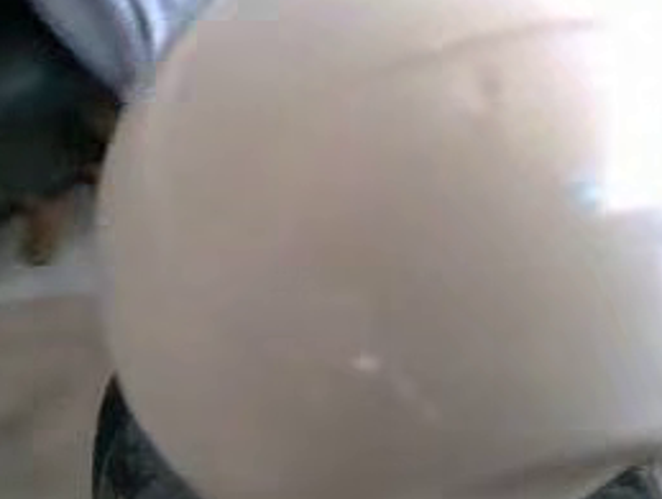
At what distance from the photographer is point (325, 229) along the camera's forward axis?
6.2cm

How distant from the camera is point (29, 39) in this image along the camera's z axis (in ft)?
1.633

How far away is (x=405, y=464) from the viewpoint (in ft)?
0.196

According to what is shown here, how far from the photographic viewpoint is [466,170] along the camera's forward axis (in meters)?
0.062

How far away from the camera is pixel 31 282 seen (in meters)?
0.958

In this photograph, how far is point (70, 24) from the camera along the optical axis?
48.1 centimetres

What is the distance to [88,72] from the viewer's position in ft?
1.631

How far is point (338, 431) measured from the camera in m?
0.060
